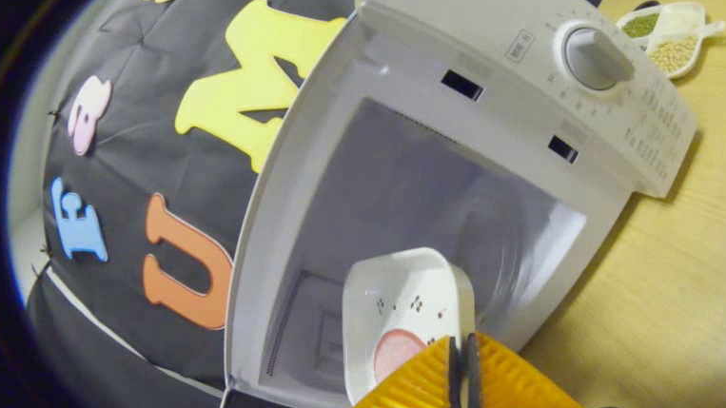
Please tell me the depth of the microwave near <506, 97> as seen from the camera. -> The depth is 147 mm.
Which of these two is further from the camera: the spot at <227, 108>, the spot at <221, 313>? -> The spot at <221, 313> is further away.
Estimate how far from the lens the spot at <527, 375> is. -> The depth is 83 mm.
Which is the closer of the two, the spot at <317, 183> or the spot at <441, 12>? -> The spot at <441, 12> is closer to the camera.
